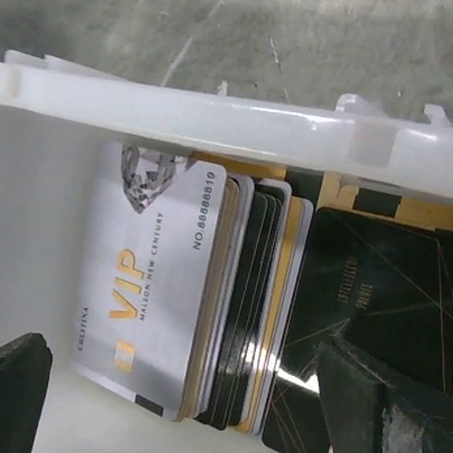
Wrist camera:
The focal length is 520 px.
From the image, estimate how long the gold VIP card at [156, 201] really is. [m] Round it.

0.09m

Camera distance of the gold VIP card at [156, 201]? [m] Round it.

0.17m

